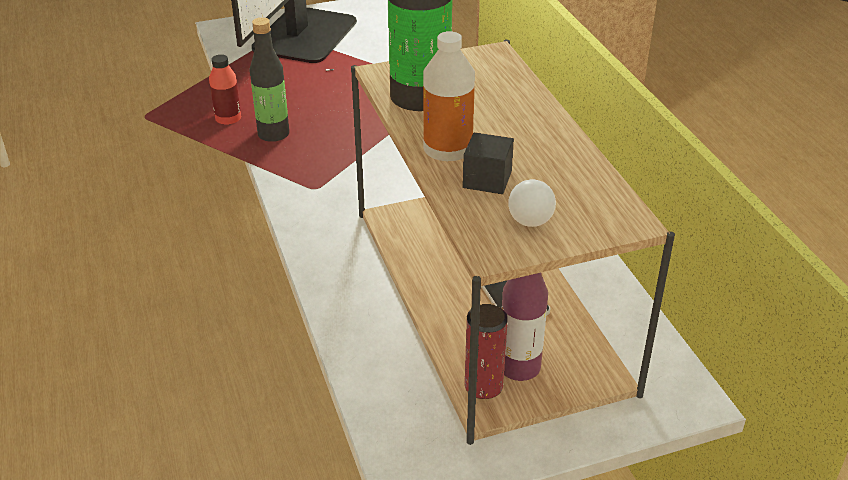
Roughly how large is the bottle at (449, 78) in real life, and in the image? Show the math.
Real size ~ 17.0 cm
Edge pixels: (449, 32), (449, 160)
Apparent size = 160 - 32 = 128 px
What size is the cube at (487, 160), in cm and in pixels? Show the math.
Real size ~ 7.1 cm
Edge pixels: (483, 190), (491, 135)
Apparent size = sqrt((491 - 483)**2 + (190 - 135)**2) = 56 px
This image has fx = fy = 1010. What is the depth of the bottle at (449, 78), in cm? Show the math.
Distance = focal length * real size / apparent size = 1010 * 17.0 / 128 = 134.1 cm
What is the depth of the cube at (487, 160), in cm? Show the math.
Distance = focal length * real size / apparent size = 1010 * 7.1 / 56 = 128.1 cm
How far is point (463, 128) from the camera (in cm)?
130.6
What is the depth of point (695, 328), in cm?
180.4
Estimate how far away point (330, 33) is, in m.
2.195
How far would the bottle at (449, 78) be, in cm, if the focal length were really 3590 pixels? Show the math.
Distance = focal length * real size / apparent size = 3590 * 17.0 / 128 = 476.8 cm
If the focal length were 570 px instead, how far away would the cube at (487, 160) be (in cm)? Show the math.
Distance = focal length * real size / apparent size = 570 * 7.1 / 56 = 72.3 cm
